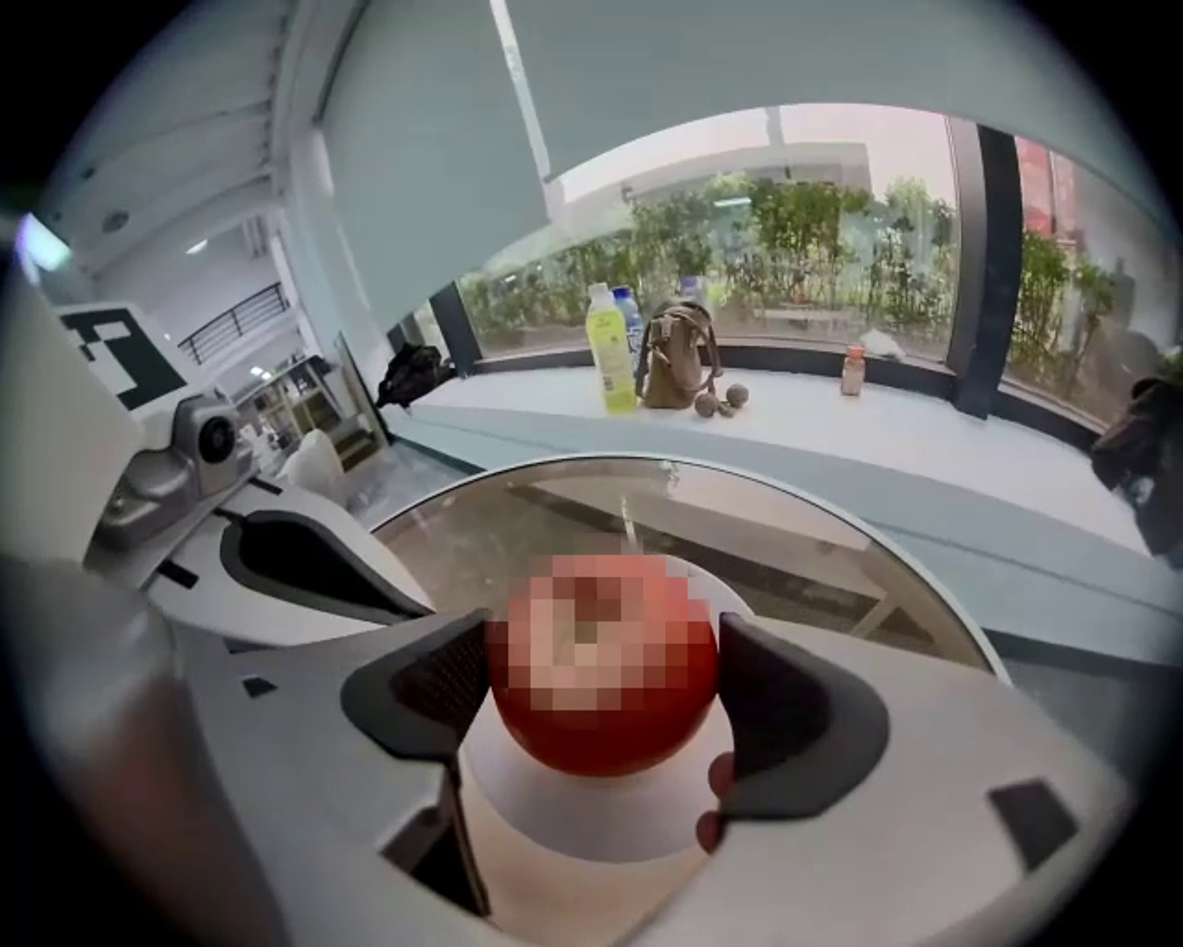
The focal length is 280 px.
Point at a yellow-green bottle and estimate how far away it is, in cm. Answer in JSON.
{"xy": [605, 320], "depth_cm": 46.5}
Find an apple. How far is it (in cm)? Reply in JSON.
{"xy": [605, 651], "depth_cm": 6.5}
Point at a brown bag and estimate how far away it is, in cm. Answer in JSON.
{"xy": [679, 326], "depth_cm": 43.1}
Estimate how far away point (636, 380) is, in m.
0.545
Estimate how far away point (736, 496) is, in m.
0.234
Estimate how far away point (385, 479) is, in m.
1.711
